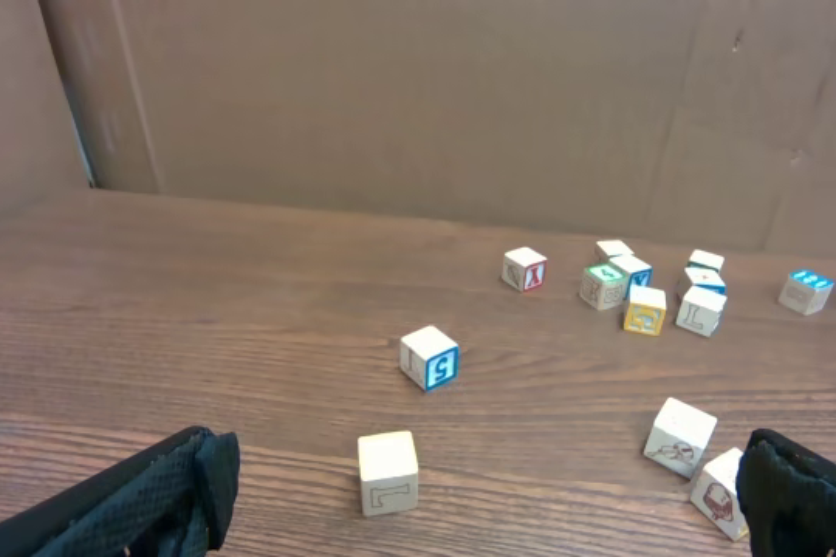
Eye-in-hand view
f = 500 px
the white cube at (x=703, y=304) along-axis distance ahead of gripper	30.9 cm
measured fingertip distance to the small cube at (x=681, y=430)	24.6 cm
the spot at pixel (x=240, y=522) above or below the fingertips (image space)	Below
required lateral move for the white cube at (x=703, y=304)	Right
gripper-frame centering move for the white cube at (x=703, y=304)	20.2 cm right and 13.7 cm down
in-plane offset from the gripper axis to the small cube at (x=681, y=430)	12.7 cm right and 14.0 cm down
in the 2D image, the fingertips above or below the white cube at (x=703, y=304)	Below
